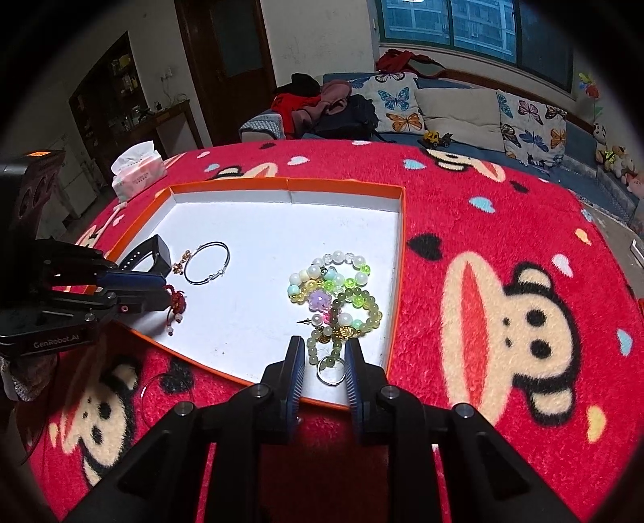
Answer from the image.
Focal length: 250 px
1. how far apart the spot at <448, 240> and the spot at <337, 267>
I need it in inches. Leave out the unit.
4.2
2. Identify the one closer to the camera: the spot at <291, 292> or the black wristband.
spot at <291, 292>
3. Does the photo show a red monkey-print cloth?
yes
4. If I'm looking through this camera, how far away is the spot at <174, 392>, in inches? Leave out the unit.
5.5
